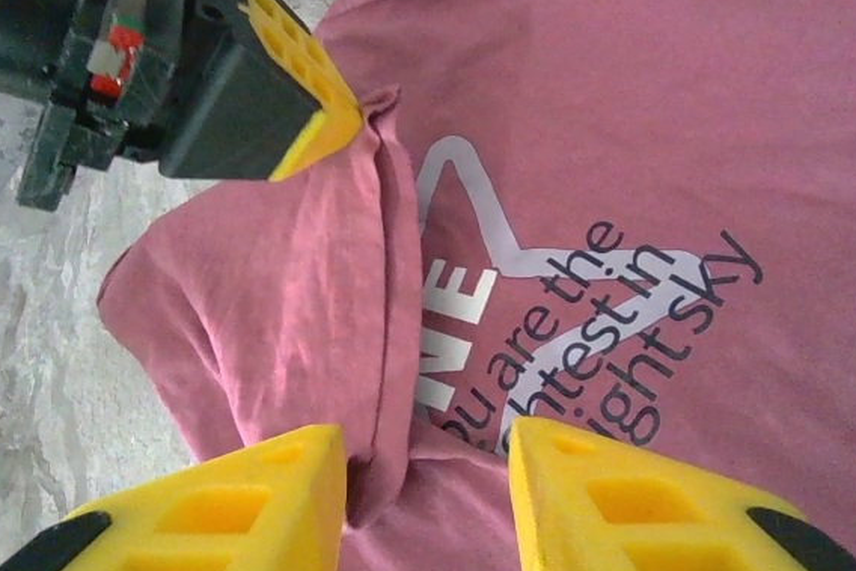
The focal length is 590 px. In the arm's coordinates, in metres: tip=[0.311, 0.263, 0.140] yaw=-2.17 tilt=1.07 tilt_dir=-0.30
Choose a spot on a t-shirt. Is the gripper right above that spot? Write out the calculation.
T-shirt: pixel (608, 214)
Spot straight below the gripper: (616, 512)
Gap right in the image ~ 0.017 m
Gap up in the image ~ 0.103 m
Image right, in the arm's axes = (cos(yaw), sin(yaw)) = (cos(-2.17), sin(-2.17)) = (-0.564, -0.826)
Image up, in the arm's axes = (-sin(yaw), cos(yaw)) = (0.826, -0.564)
Move = gap right * image right + gap up * image up = 0.017 * (-0.564, -0.826) + 0.103 * (0.826, -0.564) = (0.075, -0.072) m
New position = tip + move = (0.311, 0.263) + (0.075, -0.072) = (0.386, 0.191) m
Distance to move = sqrt(0.075**2 + (-0.072)**2) = 0.104 m
Lined up (within 0.02 m)? 0.104 >= 0.02, so no
